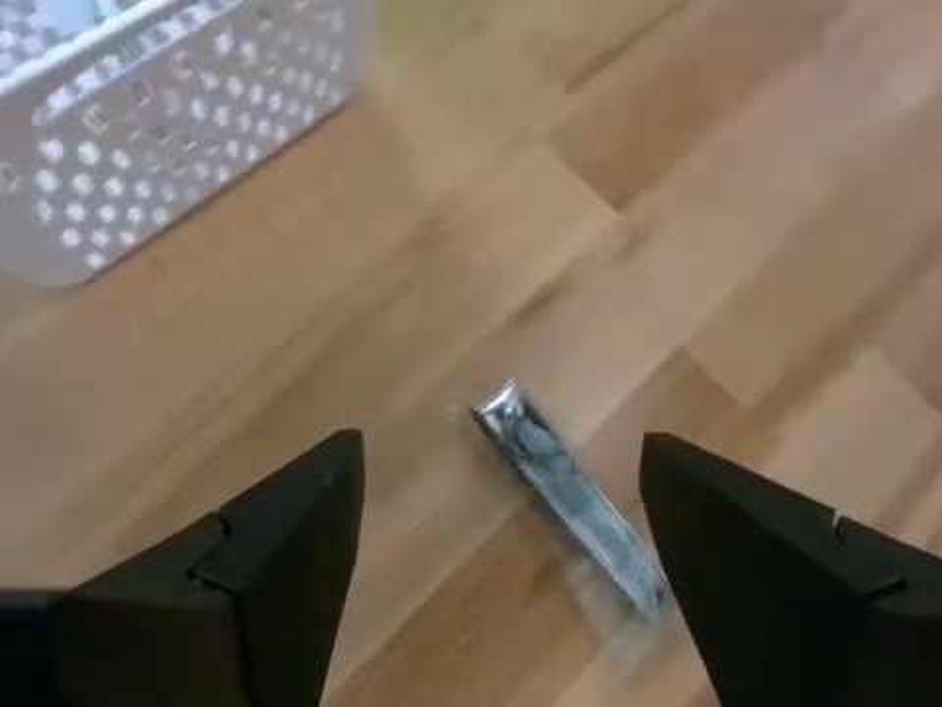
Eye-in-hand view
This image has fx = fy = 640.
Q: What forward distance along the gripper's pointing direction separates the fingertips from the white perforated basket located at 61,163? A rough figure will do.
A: About 5 cm
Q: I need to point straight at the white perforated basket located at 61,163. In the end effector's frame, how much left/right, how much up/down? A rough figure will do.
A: Left 9 cm, up 5 cm
